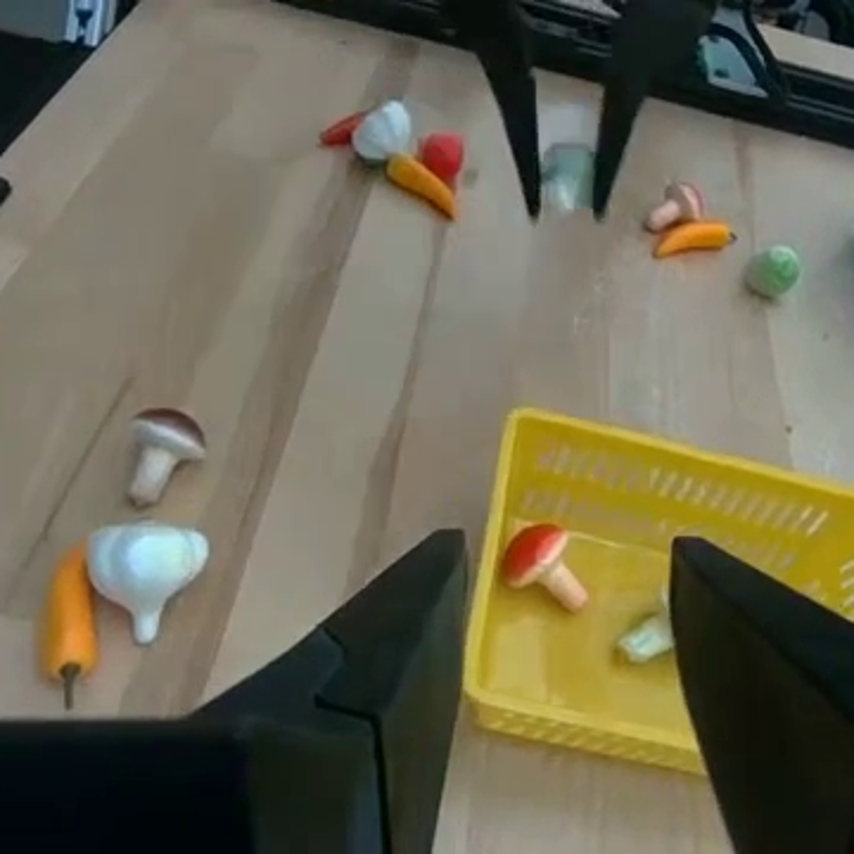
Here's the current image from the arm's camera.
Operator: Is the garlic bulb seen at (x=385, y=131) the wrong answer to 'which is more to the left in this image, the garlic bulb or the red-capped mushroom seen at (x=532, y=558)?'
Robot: No
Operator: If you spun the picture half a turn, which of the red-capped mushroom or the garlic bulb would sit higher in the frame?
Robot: The red-capped mushroom
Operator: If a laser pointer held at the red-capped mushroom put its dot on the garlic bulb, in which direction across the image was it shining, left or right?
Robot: Left
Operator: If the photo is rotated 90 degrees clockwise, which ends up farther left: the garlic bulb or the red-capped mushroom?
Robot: The red-capped mushroom
